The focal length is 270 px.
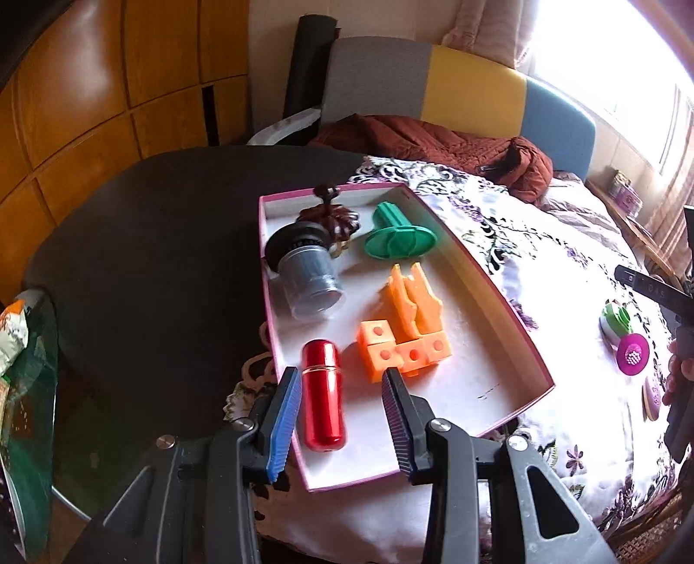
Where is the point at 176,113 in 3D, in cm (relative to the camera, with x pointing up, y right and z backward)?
(71.3, -61.7, -66.3)

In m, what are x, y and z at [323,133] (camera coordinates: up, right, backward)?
(0.563, -0.057, -0.758)

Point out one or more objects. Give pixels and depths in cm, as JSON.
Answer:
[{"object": "red cylinder", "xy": [323, 393], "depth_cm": 15.1}, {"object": "pink-rimmed tray", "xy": [499, 290], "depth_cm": 20.3}]

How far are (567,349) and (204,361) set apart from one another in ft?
1.138

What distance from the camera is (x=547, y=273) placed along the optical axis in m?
0.279

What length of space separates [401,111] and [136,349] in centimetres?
101.0

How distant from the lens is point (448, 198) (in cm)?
36.2

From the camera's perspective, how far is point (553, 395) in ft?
0.565

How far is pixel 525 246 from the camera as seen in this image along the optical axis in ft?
1.013

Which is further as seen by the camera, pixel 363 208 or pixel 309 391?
pixel 363 208

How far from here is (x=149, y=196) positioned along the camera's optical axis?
363 mm

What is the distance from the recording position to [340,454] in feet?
0.485

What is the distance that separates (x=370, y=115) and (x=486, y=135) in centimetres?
42.8

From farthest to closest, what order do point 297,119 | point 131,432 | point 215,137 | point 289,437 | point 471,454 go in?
point 215,137, point 297,119, point 131,432, point 289,437, point 471,454

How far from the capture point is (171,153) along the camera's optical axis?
51.6 centimetres

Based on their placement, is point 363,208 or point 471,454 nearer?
point 471,454

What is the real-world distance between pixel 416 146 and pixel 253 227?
1.750 ft

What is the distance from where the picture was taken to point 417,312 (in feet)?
0.650
